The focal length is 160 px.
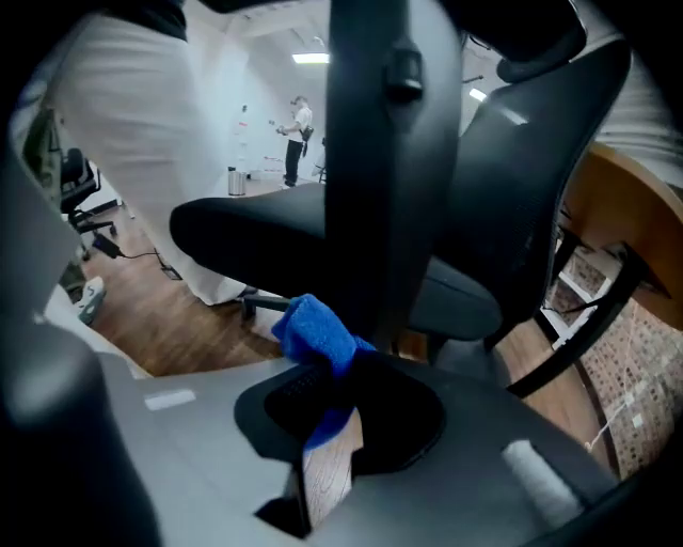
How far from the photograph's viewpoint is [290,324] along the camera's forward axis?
0.092 metres

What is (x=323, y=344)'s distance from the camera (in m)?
0.093

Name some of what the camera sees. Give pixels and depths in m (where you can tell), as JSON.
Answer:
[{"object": "blue cloth", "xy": [317, 332], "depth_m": 0.094}, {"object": "dark armrest", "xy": [390, 161]}]

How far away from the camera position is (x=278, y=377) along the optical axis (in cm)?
6.7

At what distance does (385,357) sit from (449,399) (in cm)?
4.4

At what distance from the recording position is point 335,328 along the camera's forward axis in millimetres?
99

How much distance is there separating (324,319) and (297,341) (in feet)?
0.070

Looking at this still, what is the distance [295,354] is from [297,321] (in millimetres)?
23

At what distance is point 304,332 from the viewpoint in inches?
3.56

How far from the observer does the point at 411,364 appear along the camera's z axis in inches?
2.88

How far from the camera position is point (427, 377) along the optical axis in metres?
0.061

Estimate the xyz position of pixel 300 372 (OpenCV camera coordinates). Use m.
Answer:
(-0.022, 0.052, 0.073)

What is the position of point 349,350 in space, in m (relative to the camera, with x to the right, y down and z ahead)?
(0.004, 0.051, 0.098)

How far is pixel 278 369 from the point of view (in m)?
0.075
